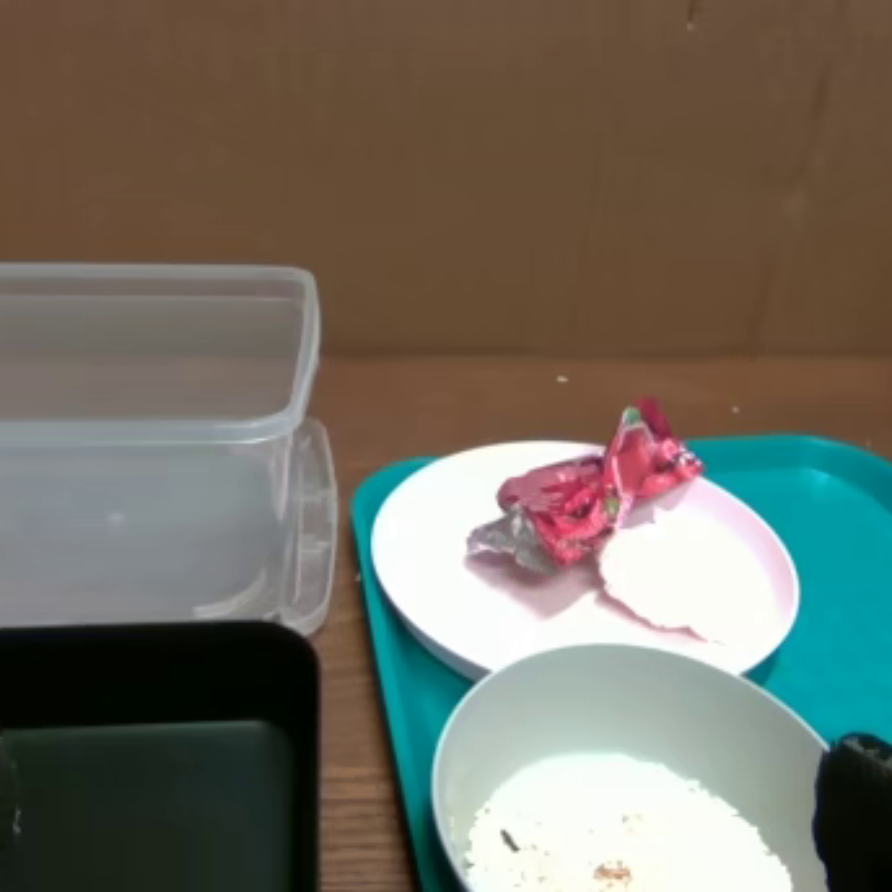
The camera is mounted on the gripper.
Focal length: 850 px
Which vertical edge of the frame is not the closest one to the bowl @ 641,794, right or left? left
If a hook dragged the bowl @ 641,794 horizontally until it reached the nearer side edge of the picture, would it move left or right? right
